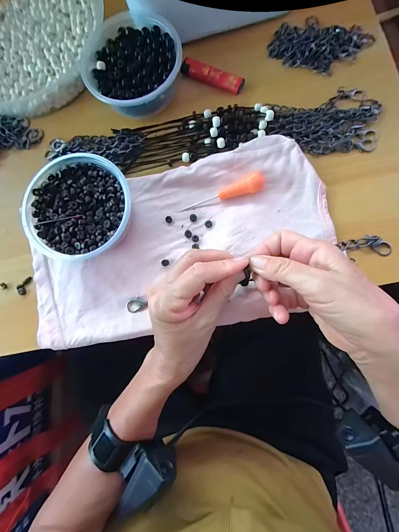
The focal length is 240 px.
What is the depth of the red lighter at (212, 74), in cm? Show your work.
Edges: (182, 64), (242, 87)
Physical size ≈ 7.9 cm
Apparent size = √((242 − 182)² + (87 − 64)²) = 64 px
Depth = focal length × physical size / apparent size = 240 × 7.9 / 64 = 29.6 cm
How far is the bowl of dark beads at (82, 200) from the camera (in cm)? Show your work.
Edges: (21, 208), (130, 208)
Physical size ≈ 11.9 cm
Apparent size = 130 − 21 = 109 px
Depth = focal length × physical size / apparent size = 240 × 11.9 / 109 = 26.2 cm
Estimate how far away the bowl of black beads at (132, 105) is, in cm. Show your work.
Edges: (131, 11), (131, 117)
Physical size ≈ 12.3 cm
Apparent size = 117 − 11 = 106 px
Depth = focal length × physical size / apparent size = 240 × 12.3 / 106 = 27.8 cm
